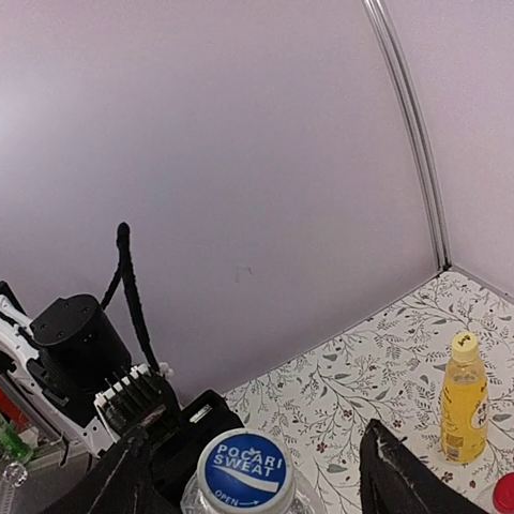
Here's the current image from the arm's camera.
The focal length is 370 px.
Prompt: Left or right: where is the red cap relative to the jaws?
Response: Going by the photo, right.

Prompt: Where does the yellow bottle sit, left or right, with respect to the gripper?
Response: I'd say right.

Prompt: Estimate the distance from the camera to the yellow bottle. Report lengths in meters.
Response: The camera is 0.336 meters from the yellow bottle.

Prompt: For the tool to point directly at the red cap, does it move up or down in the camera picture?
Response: It has to go down to point at the red cap.

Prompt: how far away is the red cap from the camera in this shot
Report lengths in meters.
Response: 0.179 meters.

